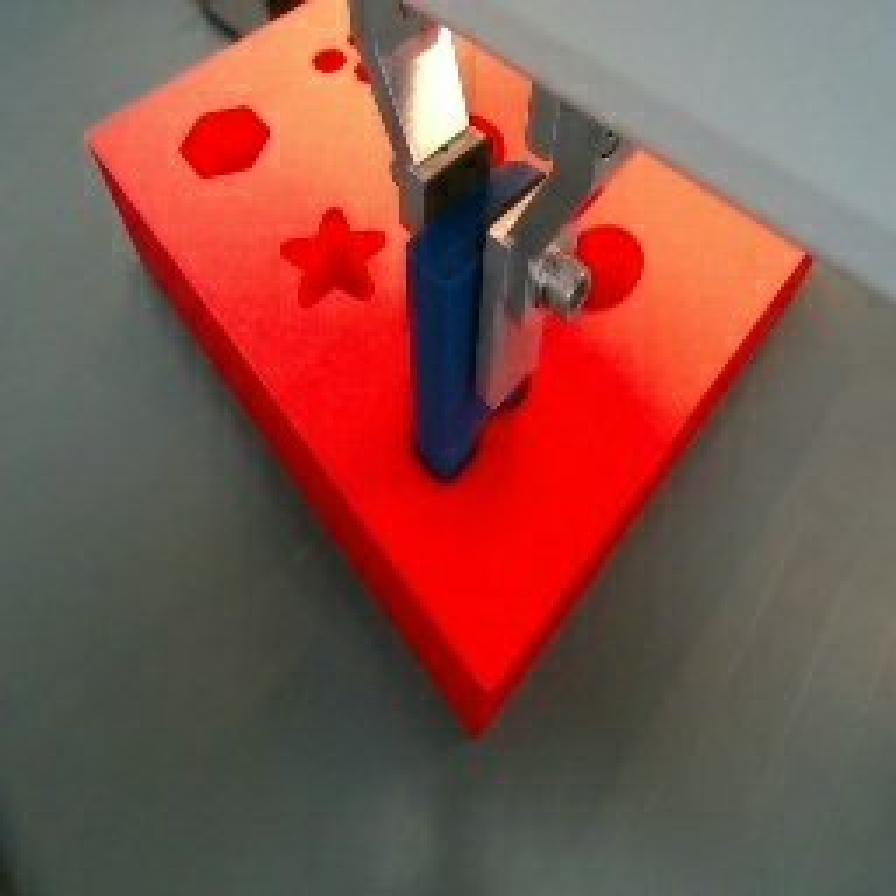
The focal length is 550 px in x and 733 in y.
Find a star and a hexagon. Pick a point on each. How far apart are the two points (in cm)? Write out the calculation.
Star: pixel (334, 260), depth ≈ 20.3 cm
Hexagon: pixel (225, 141), depth ≈ 23.6 cm
Difference in the image plane ≈ 7.2 cm
Depth difference = 23.6 − 20.3 = 3.3 cm
Straight-line distance = √(difference in the image plane² + depth difference²) = √(7.2² + 3.3²) = 7.9 cm
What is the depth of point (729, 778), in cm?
17.9
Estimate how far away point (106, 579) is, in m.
0.200
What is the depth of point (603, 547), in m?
0.169
